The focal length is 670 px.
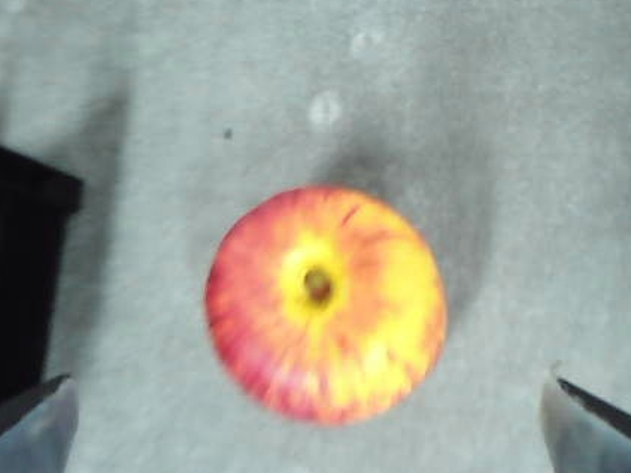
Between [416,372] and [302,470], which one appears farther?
[302,470]

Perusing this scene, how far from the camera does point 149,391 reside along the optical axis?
25.5 cm

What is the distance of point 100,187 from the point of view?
0.273 metres

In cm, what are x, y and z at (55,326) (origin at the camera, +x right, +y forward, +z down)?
(-10.4, 26.8, 3.6)

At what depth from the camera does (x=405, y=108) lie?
250 millimetres

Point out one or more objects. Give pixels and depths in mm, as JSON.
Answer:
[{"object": "apple", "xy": [327, 305], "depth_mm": 177}]

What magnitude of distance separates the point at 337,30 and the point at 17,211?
0.444ft

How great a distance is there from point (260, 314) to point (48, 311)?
12.2cm

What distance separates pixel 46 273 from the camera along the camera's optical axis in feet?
0.850

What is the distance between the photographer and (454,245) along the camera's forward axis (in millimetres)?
238

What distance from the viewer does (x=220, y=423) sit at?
0.247m

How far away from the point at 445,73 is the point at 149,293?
139 millimetres

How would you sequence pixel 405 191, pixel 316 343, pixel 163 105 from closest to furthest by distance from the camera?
pixel 316 343 → pixel 405 191 → pixel 163 105

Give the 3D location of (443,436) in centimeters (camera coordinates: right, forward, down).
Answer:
(4.4, 22.9, 6.9)

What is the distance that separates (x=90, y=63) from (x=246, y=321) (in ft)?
0.524

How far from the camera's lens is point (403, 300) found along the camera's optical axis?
175 mm

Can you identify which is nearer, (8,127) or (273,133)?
(273,133)

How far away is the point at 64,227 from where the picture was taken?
269 mm
